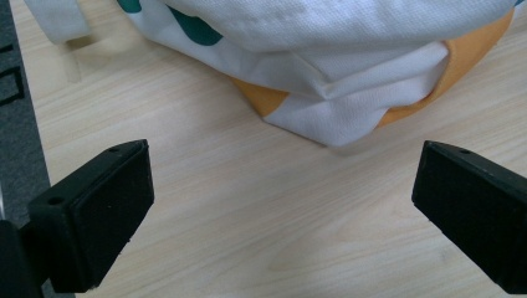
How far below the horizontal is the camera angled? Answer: 78 degrees.
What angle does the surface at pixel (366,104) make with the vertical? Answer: 38 degrees.
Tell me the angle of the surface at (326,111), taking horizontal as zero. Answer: 40 degrees.
